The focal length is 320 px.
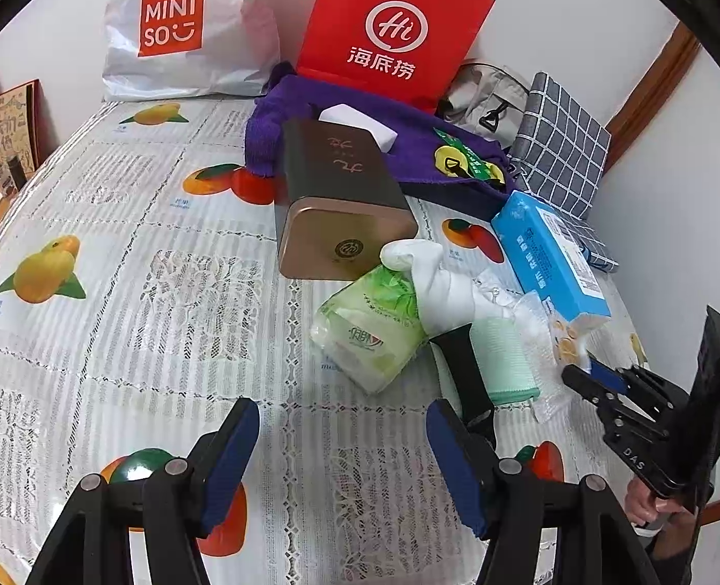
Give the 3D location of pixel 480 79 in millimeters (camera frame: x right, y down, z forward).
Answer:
(197, -349, 398)

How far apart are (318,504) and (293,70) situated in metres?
0.494

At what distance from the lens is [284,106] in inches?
11.68

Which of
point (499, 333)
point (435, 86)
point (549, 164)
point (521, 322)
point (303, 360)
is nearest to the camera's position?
point (303, 360)

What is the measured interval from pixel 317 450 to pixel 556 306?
0.247m

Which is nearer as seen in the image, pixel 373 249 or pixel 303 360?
pixel 303 360

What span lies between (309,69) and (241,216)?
0.306 meters

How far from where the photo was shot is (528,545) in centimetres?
4.3

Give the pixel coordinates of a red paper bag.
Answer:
(394, 34)

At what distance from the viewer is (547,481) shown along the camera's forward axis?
0.216 ft

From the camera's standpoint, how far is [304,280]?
211 millimetres

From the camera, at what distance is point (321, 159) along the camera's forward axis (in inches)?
7.65

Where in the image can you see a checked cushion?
[564, 141]

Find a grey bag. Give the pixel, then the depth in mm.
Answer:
(487, 100), 431 mm

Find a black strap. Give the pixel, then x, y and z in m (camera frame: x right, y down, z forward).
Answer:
[466,372], at (0.068, 0.050, 0.187)

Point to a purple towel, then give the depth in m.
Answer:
(295, 100), 0.340 m

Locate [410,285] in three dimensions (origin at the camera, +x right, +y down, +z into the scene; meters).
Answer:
(0.032, -0.005, 0.197)

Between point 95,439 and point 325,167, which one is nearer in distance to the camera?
point 95,439

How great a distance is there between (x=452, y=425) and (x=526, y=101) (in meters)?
0.530

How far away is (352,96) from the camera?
0.392 m

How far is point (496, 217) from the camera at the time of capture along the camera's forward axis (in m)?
0.342

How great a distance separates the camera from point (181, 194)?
219mm

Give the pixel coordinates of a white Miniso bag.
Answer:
(184, 28)
